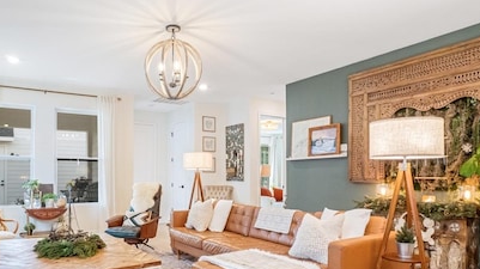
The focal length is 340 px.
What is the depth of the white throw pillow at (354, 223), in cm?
295.1
